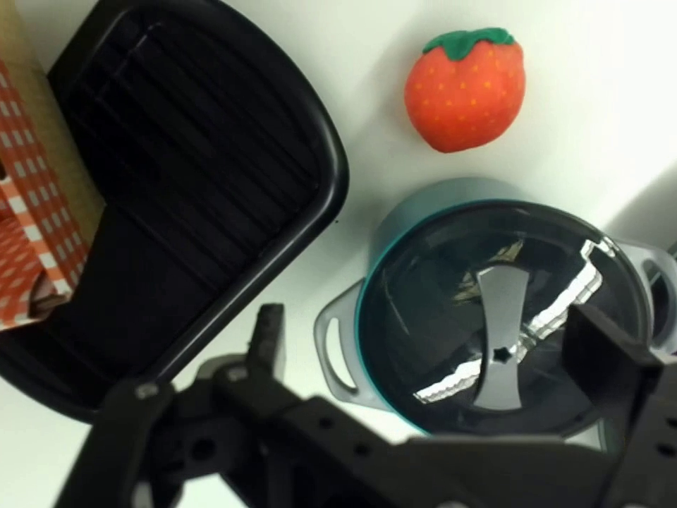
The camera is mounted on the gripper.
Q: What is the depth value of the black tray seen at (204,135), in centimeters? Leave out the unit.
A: 27.9
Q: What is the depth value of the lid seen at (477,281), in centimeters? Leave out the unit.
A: 20.3
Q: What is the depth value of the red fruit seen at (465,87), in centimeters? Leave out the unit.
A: 21.7
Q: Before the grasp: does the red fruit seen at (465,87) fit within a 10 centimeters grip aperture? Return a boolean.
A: true
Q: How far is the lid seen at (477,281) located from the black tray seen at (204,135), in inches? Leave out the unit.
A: 6.4
